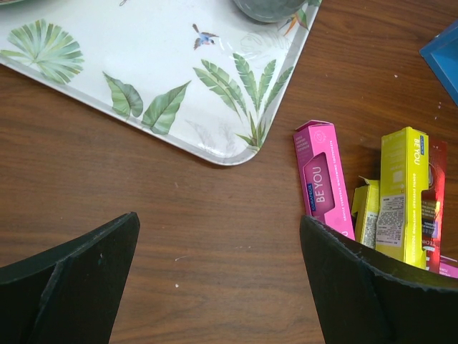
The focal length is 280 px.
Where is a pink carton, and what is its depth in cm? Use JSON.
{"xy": [315, 139], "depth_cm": 30.3}
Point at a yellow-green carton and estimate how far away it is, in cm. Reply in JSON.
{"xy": [404, 147], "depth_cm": 29.4}
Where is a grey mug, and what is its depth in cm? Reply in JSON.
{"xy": [268, 11], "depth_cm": 30.6}
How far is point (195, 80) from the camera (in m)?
0.311
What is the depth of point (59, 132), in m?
0.276
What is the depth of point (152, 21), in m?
0.306
